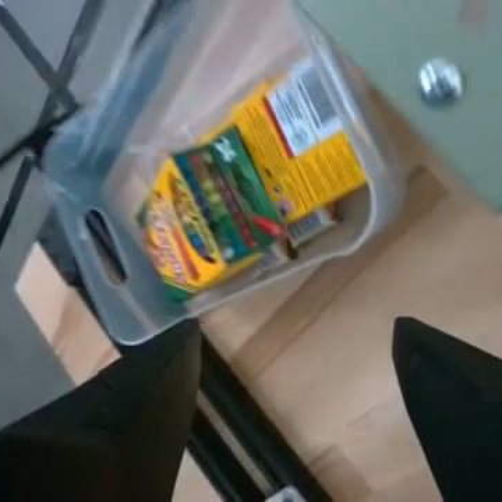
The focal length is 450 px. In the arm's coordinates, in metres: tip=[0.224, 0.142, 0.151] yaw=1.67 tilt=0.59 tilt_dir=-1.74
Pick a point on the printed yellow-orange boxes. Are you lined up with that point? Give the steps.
Printed yellow-orange boxes: pixel (246, 181)
Going straight down, the gripper lands at: (444, 239)
Gap right in the image ≈ -0.102 m
Gap up in the image ≈ 0.030 m
Image right, in the arm's axes = (cos(yaw), sin(yaw)) = (cos(1.67), sin(1.67)) = (-0.099, 0.995)
Image up, in the arm's axes = (-sin(yaw), cos(yaw)) = (-0.995, -0.099)
Move = gap right * image right + gap up * image up = -0.102 * (-0.099, 0.995) + 0.030 * (-0.995, -0.099) = (-0.020, -0.104) m
Target = tip + move = (0.224, 0.142) + (-0.020, -0.104) = (0.204, 0.038) m
Length of the move = sqrt((-0.020)^2 + (-0.104)^2) = 0.106 m
Lined up (within 0.02 m)? 0.106 >= 0.02, so no
